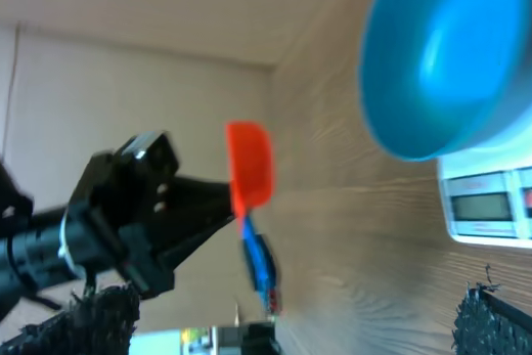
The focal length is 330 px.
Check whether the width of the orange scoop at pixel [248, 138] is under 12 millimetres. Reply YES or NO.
NO.
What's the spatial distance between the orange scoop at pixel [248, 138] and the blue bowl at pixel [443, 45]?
208 millimetres.
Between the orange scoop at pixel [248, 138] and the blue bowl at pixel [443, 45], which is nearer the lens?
The orange scoop.
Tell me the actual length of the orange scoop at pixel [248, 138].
57 millimetres.
